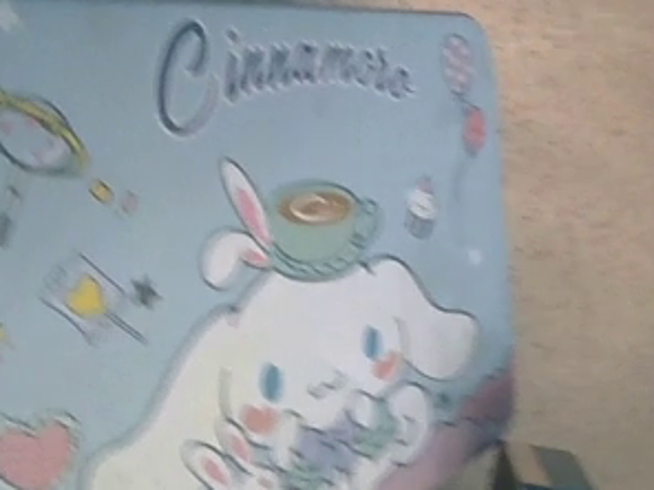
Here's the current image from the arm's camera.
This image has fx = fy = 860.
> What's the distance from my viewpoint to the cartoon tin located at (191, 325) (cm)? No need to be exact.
About 17 cm from the camera.
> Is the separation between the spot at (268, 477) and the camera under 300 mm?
Yes.
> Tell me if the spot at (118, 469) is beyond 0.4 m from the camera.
No.
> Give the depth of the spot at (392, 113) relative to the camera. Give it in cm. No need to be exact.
Close to 22 cm.
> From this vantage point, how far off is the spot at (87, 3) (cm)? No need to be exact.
Somewhere near 15 cm.
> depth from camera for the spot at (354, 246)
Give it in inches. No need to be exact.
I'd say 8 in.
